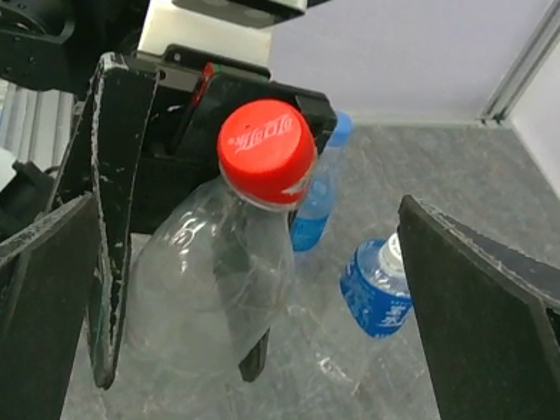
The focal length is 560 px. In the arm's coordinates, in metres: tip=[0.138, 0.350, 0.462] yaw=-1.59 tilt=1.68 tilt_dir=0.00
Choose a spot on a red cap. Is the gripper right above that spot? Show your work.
Red cap: pixel (266, 149)
Spot straight below the gripper: (210, 338)
Error right in the picture ≈ 0.005 m
Error up in the picture ≈ 0.027 m
Picture right, in the arm's axes = (cos(yaw), sin(yaw)) = (cos(-1.59), sin(-1.59)) = (-0.019, -1.000)
Picture up, in the arm's axes = (-sin(yaw), cos(yaw)) = (1.000, -0.019)
Move = error right × picture right + error up × picture up = 0.005 × (-0.019, -1.000) + 0.027 × (1.000, -0.019) = (0.027, -0.006) m
New position = tip + move = (0.138, 0.350) + (0.027, -0.006) = (0.165, 0.344) m
Distance to move = √(0.027² + (-0.006)²) = 0.028 m
Lined up (within 0.02 m)? 0.028 ≥ 0.02, so no
